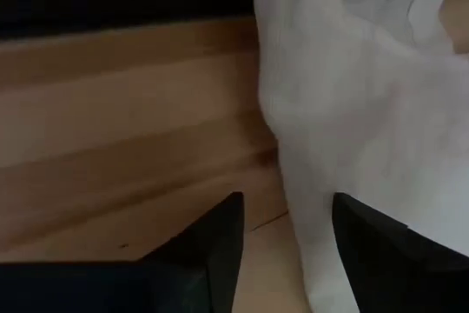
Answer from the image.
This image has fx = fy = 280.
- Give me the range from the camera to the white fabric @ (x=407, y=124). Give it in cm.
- 14.7 centimetres
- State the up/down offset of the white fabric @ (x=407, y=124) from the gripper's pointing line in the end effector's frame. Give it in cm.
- 2.2 centimetres up
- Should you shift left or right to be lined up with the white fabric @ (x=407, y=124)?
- Right
